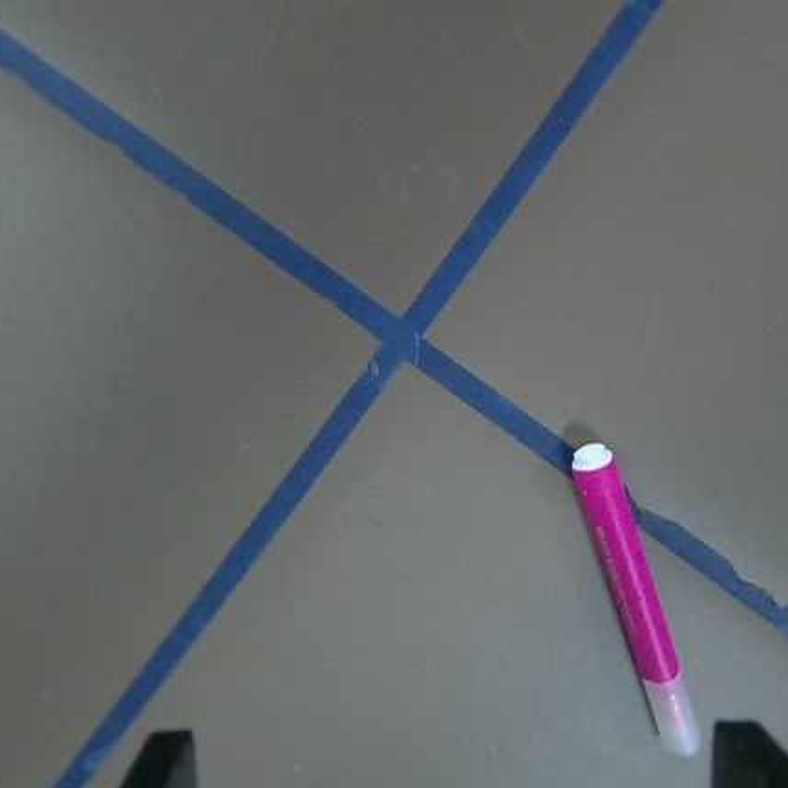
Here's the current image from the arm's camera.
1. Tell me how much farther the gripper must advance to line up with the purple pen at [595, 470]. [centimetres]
14.8 centimetres
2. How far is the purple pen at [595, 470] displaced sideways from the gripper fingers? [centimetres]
6.2 centimetres right
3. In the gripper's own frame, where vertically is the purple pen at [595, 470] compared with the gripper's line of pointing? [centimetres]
3.0 centimetres up
